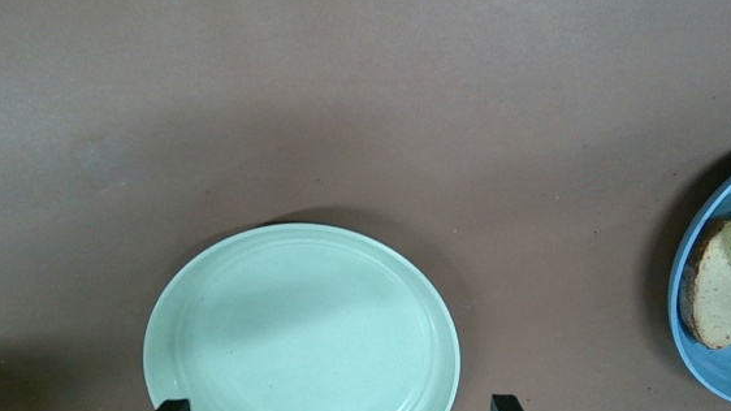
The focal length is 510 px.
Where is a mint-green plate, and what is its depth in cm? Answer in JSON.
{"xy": [303, 355], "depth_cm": 34.0}
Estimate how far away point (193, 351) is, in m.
0.331
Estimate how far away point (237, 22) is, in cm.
28.1
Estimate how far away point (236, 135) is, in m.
0.299
